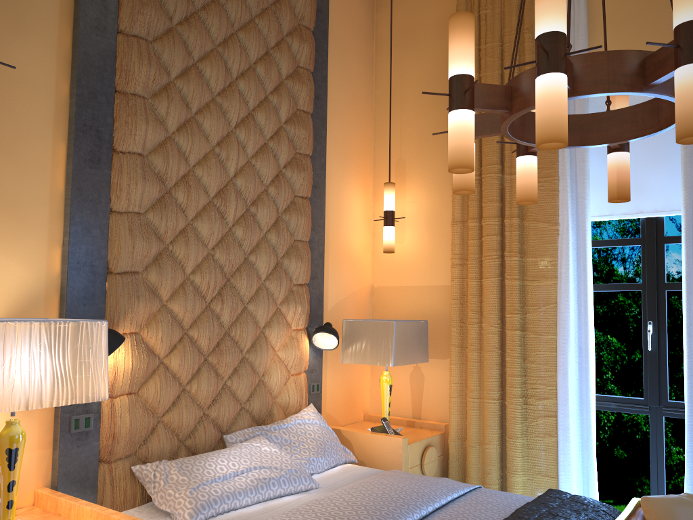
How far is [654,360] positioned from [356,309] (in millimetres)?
2074

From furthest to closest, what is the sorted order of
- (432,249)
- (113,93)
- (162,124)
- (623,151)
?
(432,249)
(162,124)
(113,93)
(623,151)

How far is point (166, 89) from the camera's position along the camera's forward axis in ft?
10.2

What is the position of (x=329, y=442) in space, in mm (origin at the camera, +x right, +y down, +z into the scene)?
(-100, 1028, 3633)

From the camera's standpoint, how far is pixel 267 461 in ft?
10.2

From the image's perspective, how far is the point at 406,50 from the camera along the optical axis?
15.7ft

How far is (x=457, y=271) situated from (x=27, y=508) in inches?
113

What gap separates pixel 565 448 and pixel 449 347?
1.06m

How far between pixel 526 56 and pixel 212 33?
6.77 ft

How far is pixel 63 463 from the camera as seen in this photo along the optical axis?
2.63 meters

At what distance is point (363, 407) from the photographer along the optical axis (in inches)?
184

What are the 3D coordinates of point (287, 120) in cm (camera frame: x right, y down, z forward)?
(-39, -99, 392)

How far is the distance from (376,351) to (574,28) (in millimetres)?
2488

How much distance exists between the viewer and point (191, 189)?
126 inches

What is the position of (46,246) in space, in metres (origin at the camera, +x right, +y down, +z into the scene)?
(-1.32, -0.11, 2.65)

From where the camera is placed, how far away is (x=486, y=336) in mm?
4010

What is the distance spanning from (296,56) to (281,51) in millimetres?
183

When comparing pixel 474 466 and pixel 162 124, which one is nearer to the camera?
pixel 162 124

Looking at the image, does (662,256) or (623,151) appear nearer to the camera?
(623,151)

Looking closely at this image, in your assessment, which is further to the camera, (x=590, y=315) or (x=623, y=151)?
(x=590, y=315)

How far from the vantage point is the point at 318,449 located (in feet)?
11.5

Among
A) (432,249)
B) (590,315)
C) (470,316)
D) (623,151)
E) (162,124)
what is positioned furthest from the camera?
(432,249)

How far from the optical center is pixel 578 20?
3929 mm
